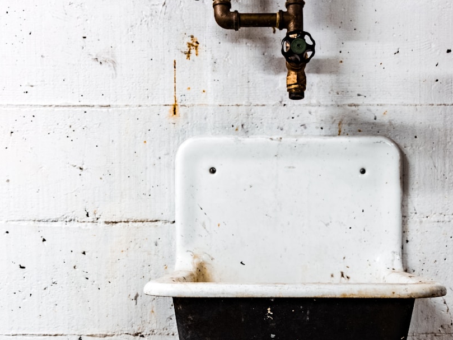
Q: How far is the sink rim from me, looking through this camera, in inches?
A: 37.9 inches.
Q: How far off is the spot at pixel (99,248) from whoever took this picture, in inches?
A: 48.4 inches.
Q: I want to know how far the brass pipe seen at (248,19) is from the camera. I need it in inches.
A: 45.2 inches.
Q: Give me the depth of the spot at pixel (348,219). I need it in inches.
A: 47.9 inches.
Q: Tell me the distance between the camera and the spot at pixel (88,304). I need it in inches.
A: 48.6 inches.
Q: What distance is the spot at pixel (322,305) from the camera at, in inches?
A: 39.0 inches.
